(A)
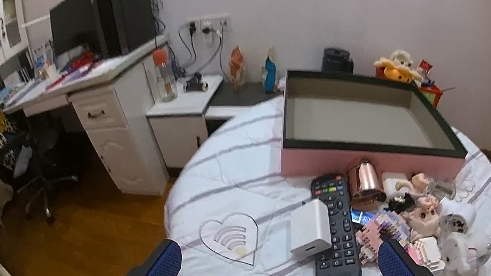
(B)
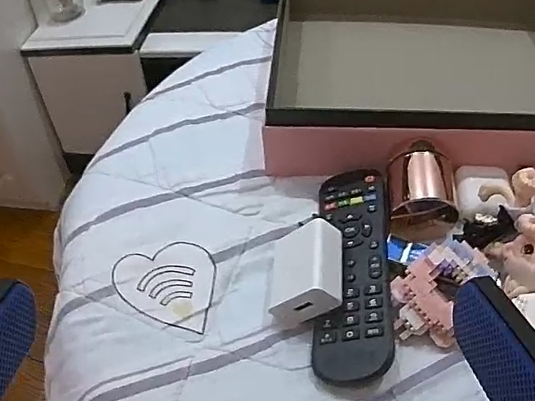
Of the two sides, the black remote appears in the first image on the right.
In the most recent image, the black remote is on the right.
